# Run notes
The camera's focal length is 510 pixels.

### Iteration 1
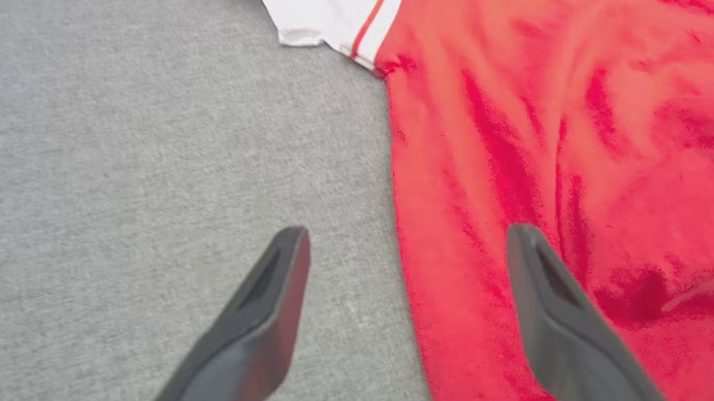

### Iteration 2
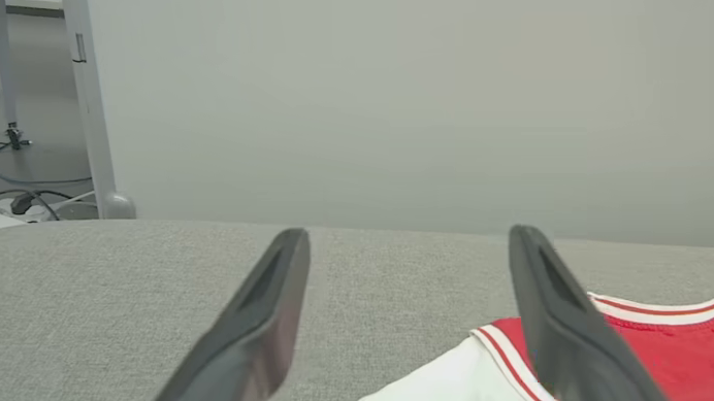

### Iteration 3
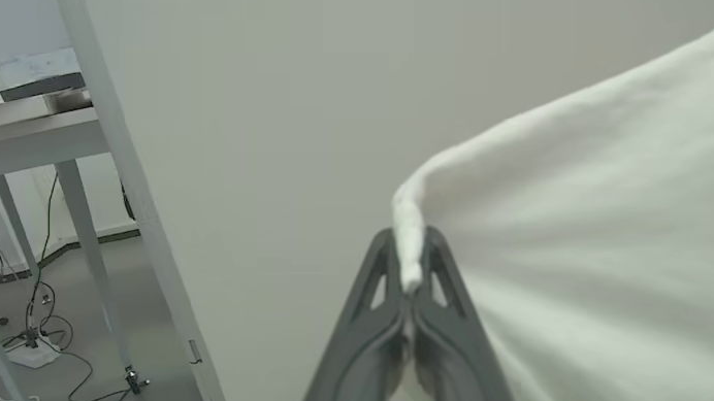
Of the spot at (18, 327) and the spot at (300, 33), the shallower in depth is the spot at (300, 33).
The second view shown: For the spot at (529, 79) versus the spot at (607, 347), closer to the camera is the spot at (607, 347).
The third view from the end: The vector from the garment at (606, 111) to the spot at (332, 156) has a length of 5.2 inches.
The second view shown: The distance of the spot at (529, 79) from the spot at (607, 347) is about 22.5 inches.
